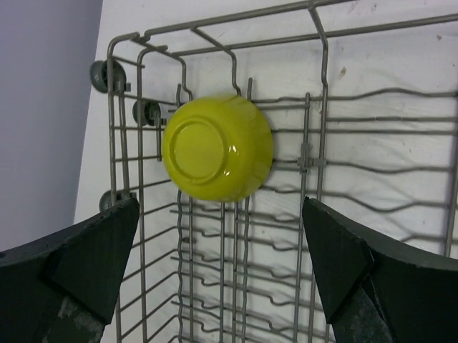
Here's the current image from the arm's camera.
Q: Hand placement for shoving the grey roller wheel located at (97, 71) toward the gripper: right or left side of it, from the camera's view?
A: left
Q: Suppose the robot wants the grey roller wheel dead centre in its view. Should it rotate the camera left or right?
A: left
